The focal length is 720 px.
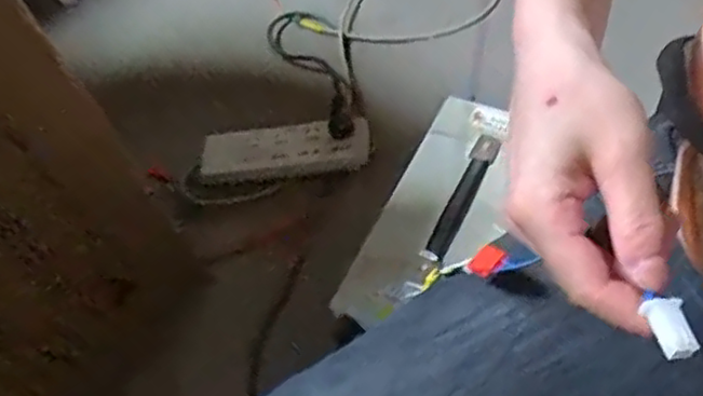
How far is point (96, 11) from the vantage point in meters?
1.287

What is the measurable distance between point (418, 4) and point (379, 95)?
19.5 cm

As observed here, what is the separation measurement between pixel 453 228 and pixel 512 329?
0.332 metres

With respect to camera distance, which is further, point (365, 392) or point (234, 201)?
point (234, 201)

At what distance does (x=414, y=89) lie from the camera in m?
1.132

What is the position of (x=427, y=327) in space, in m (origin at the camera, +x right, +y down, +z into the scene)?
(0.047, 0.080, 0.441)

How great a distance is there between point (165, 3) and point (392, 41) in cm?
51.6

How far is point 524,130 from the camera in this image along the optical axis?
25.0 cm

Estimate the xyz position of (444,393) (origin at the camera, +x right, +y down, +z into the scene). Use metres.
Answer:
(0.055, 0.114, 0.416)

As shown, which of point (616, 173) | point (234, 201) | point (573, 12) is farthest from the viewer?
point (234, 201)

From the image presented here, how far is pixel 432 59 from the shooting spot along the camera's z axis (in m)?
1.146

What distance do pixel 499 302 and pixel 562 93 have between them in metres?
0.217

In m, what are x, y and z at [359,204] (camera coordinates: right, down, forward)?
(0.014, 0.009, 1.038)

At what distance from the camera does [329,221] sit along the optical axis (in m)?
1.018

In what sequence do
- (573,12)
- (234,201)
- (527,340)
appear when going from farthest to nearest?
(234,201) > (527,340) > (573,12)

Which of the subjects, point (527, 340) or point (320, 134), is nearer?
point (527, 340)

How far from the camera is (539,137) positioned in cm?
24.0

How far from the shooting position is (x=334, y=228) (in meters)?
1.023

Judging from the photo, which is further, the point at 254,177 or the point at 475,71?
the point at 475,71

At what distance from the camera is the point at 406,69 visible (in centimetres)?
114.4

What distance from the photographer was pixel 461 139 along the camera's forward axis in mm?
816

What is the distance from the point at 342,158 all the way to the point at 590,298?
2.578ft

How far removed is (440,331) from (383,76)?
0.755 meters
